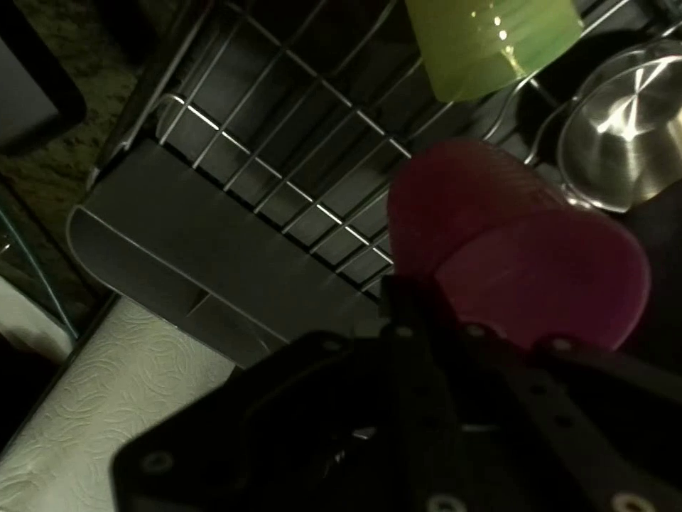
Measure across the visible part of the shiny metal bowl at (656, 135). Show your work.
True span ≈ 7.6 cm
Opposite edges: (634, 47), (676, 181)
Span in pixels = √((676 - 634)² + (181 - 47)²) = 140 px
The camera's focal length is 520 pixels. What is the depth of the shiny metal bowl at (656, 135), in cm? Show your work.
Distance from the camera = focal length · true span / span in pixels = 520 · 7.6 / 140 = 28.2 cm
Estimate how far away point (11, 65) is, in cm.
19.7
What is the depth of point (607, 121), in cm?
29.5
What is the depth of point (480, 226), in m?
0.147
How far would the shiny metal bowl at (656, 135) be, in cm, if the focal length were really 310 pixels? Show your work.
Distance from the camera = focal length · true span / span in pixels = 310 · 7.6 / 140 = 16.8 cm
